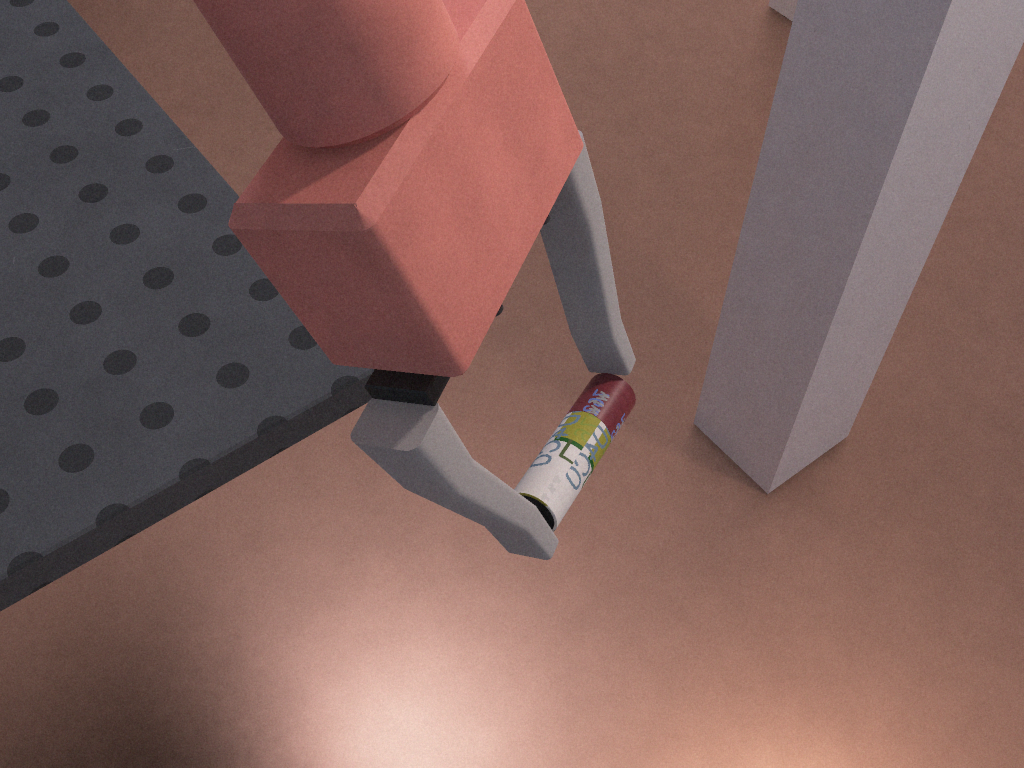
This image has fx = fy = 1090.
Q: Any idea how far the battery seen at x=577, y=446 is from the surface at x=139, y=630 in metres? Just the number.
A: 1.368
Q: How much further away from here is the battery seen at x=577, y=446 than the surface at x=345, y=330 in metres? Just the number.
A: 0.087
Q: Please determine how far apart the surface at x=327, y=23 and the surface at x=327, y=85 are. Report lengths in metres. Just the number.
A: 0.014
